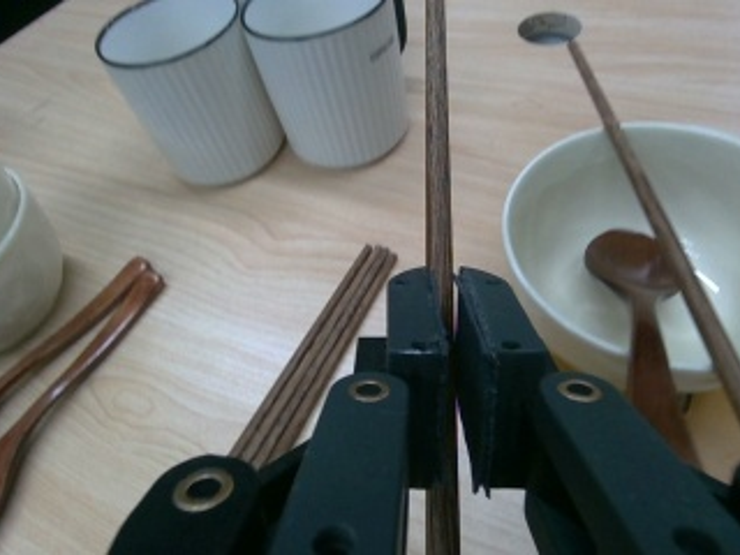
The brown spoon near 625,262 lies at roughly 8.6 in from the camera.
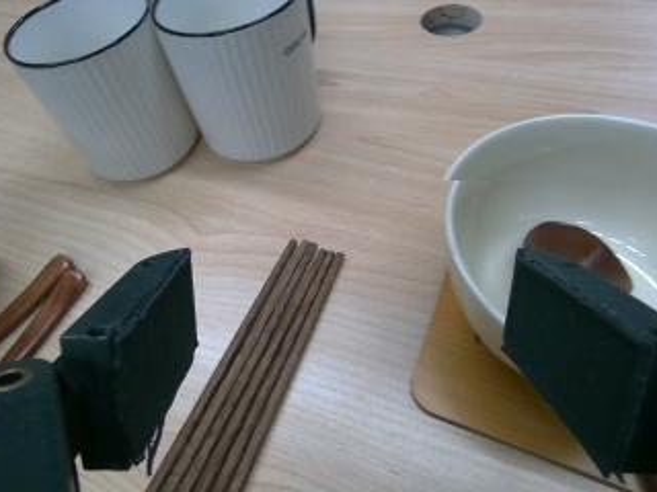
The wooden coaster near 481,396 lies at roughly 7.7 in from the camera.
